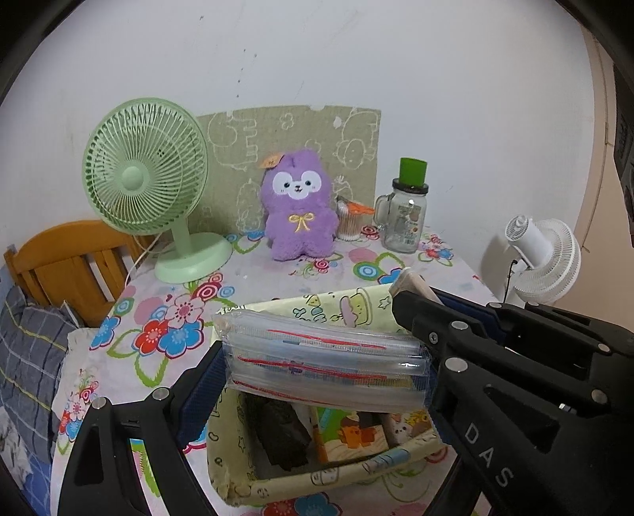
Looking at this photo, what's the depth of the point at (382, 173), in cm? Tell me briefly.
The distance between the lens and the point at (382, 173) is 51.9 centimeters.

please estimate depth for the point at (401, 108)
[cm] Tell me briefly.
The point at (401, 108) lies at roughly 42.8 centimeters from the camera.

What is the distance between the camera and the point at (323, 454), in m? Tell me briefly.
Measured from the camera, the point at (323, 454) is 0.147 meters away.

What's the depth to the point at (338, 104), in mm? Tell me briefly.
The distance between the lens and the point at (338, 104) is 416 millimeters.

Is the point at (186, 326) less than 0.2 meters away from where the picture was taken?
No.

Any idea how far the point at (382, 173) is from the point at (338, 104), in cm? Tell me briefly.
The point at (338, 104) lies at a distance from the point at (382, 173) of about 19.1 centimeters.

